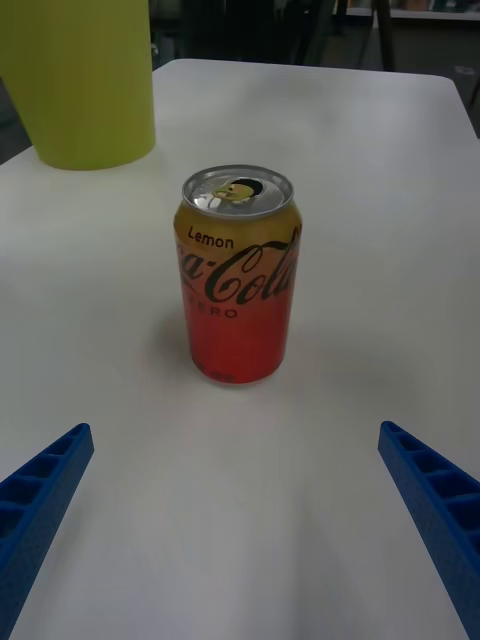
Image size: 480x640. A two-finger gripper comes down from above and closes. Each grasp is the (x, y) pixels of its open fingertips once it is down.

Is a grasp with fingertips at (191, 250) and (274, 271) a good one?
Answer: No

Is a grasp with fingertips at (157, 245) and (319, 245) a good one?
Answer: Yes

